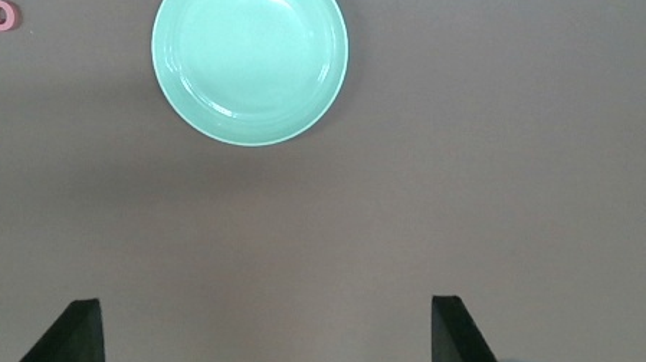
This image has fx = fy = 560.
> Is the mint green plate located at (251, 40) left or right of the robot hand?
left
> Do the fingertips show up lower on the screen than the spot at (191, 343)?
no
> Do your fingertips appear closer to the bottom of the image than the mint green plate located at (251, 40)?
yes
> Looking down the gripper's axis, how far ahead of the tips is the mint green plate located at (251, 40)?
43.0 cm
